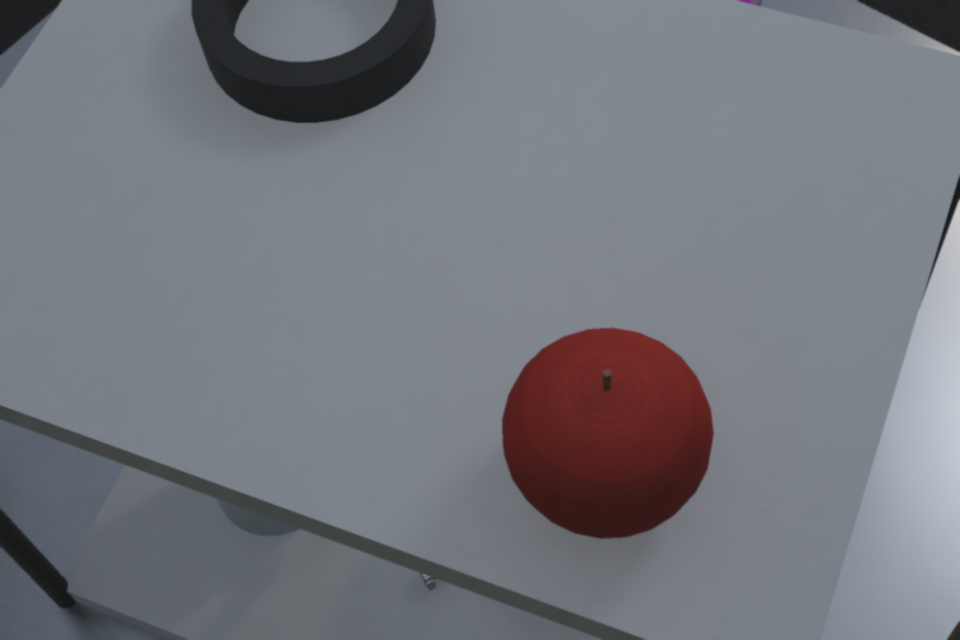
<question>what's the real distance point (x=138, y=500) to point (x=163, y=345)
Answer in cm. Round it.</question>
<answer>31 centimetres</answer>
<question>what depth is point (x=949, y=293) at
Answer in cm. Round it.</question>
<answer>89 centimetres</answer>
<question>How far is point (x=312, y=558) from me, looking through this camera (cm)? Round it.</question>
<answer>82 centimetres</answer>
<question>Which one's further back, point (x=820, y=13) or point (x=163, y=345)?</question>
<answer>point (x=820, y=13)</answer>
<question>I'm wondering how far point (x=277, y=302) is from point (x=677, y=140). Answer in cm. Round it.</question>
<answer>17 centimetres</answer>
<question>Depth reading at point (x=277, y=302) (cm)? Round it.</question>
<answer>57 centimetres</answer>
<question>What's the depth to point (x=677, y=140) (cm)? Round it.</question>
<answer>60 centimetres</answer>
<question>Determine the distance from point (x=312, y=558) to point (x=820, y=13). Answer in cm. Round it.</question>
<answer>51 centimetres</answer>
